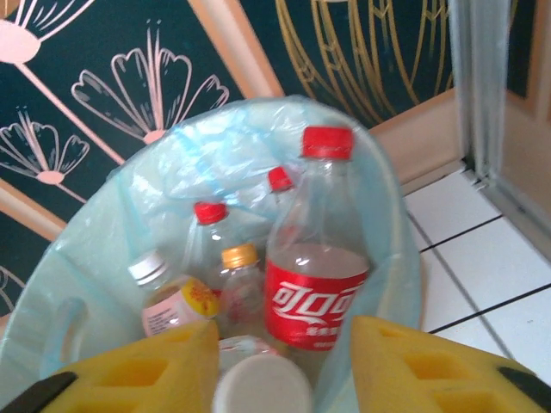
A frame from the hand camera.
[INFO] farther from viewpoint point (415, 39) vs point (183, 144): point (415, 39)
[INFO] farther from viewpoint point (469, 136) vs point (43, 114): point (469, 136)
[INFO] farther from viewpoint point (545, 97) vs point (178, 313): point (545, 97)
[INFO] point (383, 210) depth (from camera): 16.5 cm
